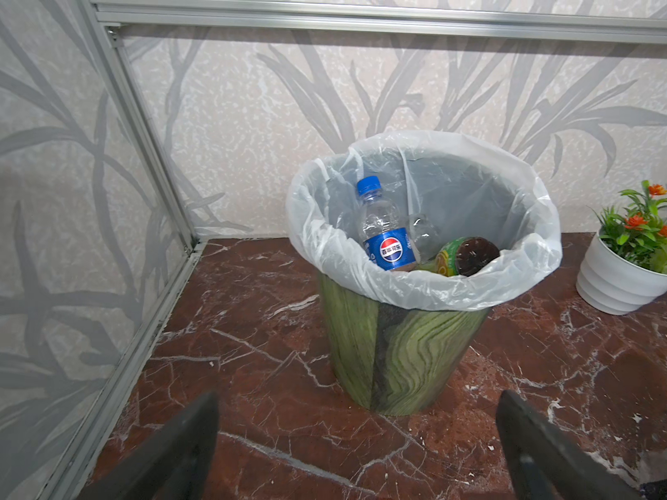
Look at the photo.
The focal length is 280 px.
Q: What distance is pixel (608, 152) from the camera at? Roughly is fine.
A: 55 cm
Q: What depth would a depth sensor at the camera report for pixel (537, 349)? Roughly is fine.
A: 43 cm
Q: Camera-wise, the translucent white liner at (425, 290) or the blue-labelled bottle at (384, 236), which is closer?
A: the translucent white liner
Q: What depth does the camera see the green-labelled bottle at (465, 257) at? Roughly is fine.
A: 28 cm
